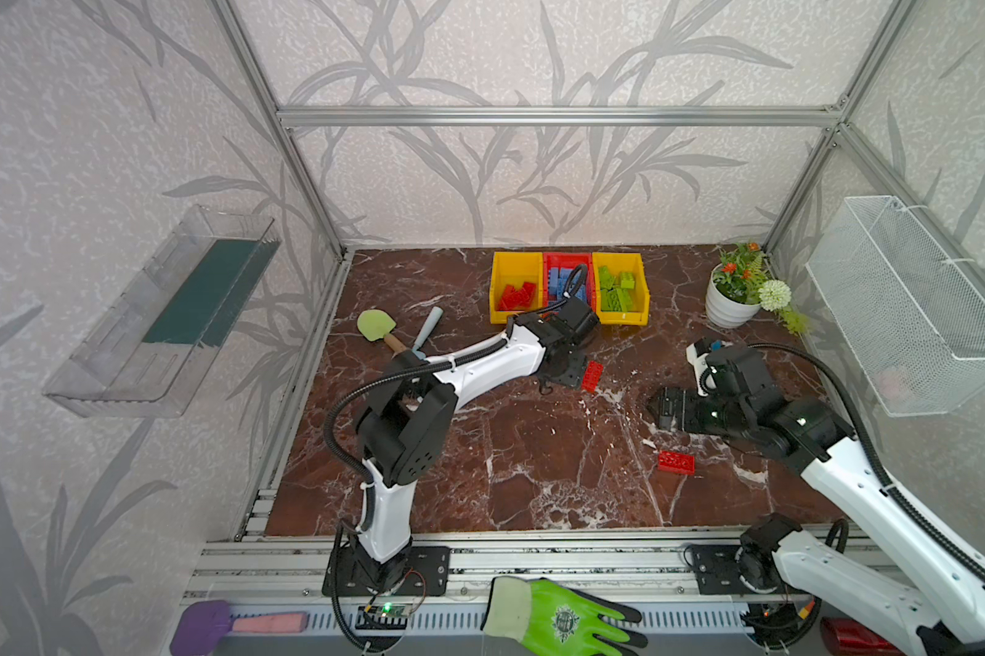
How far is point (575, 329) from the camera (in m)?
0.742
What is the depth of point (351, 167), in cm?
107.2
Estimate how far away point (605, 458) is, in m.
0.874
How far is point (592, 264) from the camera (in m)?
1.095
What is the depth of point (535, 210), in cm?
118.5
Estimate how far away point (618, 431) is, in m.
0.911
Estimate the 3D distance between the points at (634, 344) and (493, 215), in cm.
49.2
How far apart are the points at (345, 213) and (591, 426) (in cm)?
81.5
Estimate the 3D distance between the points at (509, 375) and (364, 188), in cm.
73.6
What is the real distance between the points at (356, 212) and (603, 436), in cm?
82.4
